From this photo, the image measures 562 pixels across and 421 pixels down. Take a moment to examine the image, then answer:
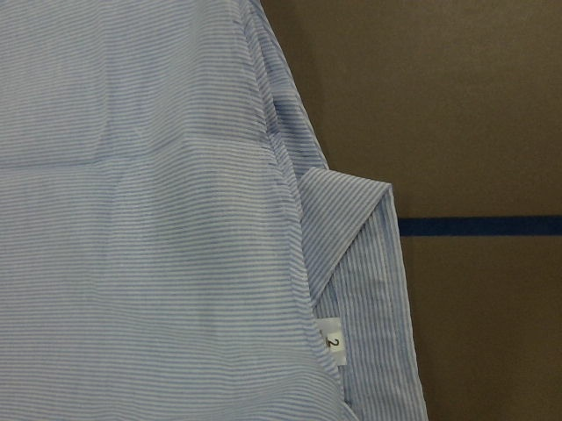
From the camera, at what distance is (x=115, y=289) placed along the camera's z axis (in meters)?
0.24

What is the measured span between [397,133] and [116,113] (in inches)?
6.88

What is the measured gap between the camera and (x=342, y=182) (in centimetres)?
21.8

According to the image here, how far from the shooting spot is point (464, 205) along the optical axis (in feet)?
0.69

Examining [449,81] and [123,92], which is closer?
[449,81]

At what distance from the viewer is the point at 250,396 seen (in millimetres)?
217

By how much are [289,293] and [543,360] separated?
5.06 inches

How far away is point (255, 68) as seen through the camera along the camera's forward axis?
0.736 ft

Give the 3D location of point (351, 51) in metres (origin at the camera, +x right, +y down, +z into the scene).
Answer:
(0.039, -0.089, 0.228)

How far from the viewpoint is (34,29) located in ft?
0.92

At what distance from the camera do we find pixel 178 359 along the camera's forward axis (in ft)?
0.75

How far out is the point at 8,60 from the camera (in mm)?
284

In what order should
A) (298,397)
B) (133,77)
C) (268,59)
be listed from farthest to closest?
(133,77)
(268,59)
(298,397)

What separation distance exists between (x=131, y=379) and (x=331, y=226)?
0.15 meters

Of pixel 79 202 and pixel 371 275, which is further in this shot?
pixel 79 202

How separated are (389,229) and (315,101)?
0.08 meters

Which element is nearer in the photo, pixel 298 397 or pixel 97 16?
pixel 298 397

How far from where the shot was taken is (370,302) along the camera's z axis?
216 mm

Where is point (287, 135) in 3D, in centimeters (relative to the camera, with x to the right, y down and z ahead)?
(0.3, -4.3, 23.6)

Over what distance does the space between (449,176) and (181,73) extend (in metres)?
0.16

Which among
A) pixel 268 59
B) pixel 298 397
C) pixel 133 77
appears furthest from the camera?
pixel 133 77

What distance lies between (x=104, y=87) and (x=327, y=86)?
145mm

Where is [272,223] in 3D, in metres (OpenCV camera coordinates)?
(-0.005, 0.008, 0.222)
